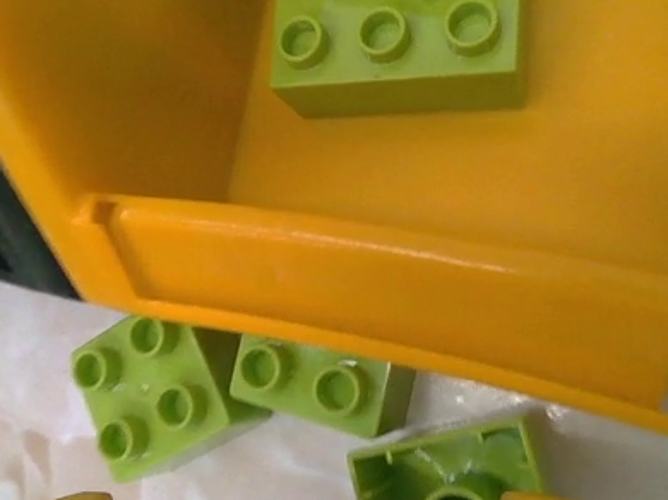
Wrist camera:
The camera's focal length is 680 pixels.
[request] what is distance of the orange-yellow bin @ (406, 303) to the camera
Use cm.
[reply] Around 10.5 centimeters.
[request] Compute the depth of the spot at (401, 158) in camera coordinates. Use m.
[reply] Around 0.143 meters.
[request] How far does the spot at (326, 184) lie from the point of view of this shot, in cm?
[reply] Around 14.8 centimeters.
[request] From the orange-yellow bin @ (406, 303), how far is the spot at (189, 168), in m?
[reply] Around 0.059 meters.
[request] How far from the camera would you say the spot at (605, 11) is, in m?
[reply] Around 0.134 meters.
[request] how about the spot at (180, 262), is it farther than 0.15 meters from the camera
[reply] Nope.
